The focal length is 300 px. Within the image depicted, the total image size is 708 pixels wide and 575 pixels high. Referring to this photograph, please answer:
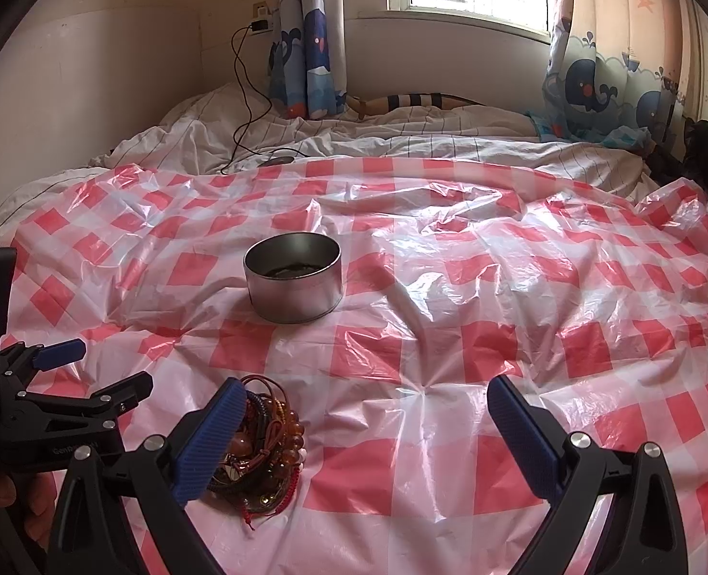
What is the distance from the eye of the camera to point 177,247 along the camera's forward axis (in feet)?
1.212

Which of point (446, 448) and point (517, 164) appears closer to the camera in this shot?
point (446, 448)

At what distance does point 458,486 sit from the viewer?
13.7 cm

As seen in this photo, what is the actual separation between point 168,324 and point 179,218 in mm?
226

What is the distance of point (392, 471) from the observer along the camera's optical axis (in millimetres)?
150

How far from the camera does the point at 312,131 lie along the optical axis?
0.761 meters

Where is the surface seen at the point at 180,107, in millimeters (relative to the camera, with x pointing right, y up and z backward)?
(-550, 567, -682)

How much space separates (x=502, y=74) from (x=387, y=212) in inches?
34.26

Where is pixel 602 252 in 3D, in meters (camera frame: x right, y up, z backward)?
(0.355, 0.055, -0.312)

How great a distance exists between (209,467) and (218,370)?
176 millimetres

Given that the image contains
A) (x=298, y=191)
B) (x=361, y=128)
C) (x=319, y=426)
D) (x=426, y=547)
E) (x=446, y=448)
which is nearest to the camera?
(x=426, y=547)

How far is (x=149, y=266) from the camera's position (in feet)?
1.106

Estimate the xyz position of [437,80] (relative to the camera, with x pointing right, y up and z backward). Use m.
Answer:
(0.285, 0.736, -0.828)

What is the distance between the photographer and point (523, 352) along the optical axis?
226 mm

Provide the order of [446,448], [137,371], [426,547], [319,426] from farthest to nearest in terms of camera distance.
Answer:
[137,371]
[319,426]
[446,448]
[426,547]

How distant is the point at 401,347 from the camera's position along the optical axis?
243 mm

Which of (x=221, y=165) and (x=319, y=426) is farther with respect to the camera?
(x=221, y=165)

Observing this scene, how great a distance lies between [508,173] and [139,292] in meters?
0.625

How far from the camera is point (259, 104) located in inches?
29.49

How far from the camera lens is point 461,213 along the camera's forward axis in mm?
422

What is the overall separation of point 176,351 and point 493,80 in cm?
117.0

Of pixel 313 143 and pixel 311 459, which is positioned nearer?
pixel 311 459

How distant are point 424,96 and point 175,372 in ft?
3.429
